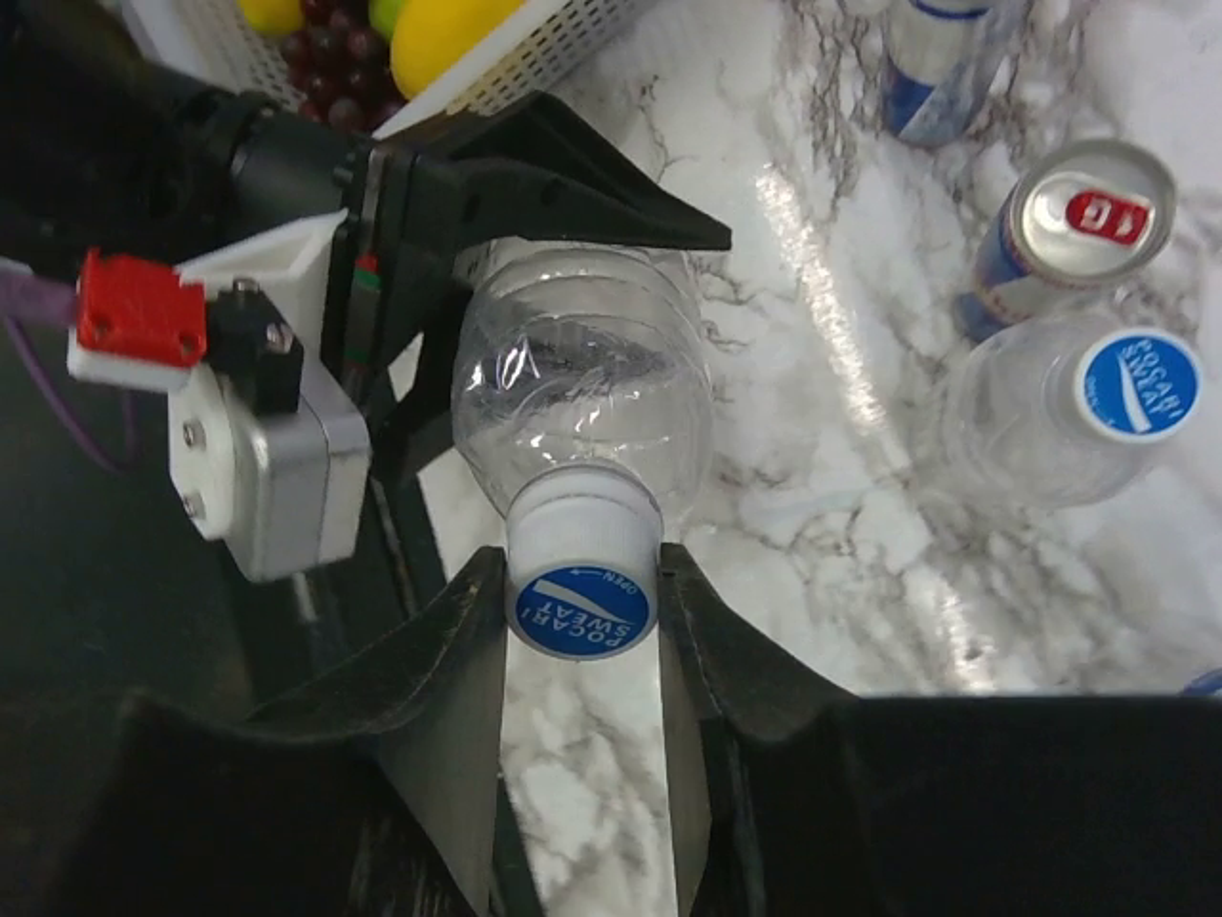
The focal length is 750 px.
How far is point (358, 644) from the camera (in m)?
0.481
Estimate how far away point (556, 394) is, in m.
0.167
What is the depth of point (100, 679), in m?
0.535
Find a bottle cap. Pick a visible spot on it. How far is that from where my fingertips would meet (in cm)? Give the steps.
Where the fingertips would meet: at (585, 561), depth: about 14.9 cm
Bottle cap: at (583, 526), depth: about 12.8 cm
Forward = object depth - fingertip depth = 12.8 - 14.9 = -2.1 cm
Right of the fingertips: about 0.1 cm
Down from the fingertips: about -0.9 cm
Straight-line distance = sqrt(forward^2 + right^2 + down^2) = sqrt((-2.1)^2 + 0.1^2 + (-0.9)^2) = 2.3 cm
